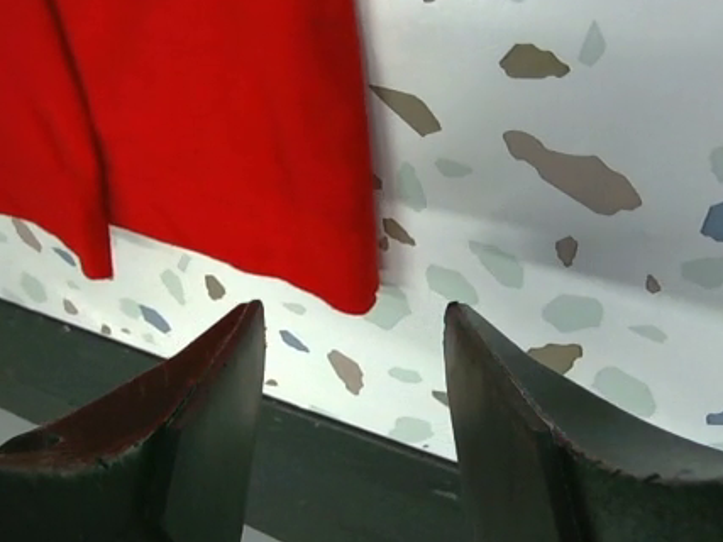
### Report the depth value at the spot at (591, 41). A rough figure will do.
5 inches

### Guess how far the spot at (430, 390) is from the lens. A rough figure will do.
8 inches

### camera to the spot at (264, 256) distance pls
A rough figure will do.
8 inches

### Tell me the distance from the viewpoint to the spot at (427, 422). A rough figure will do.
9 inches

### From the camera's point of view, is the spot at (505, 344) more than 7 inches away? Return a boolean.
False

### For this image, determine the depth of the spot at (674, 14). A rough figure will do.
4 inches

